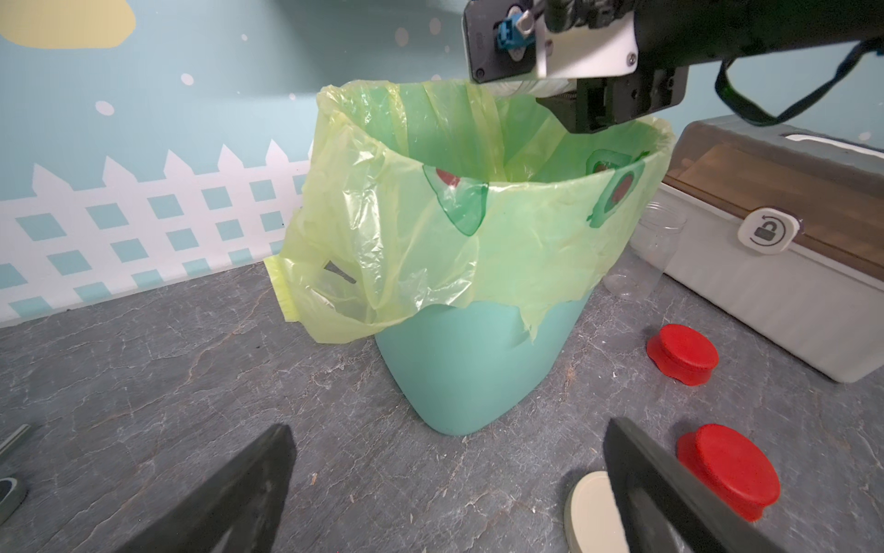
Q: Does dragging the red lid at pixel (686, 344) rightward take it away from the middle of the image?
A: yes
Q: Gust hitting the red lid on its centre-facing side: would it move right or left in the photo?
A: right
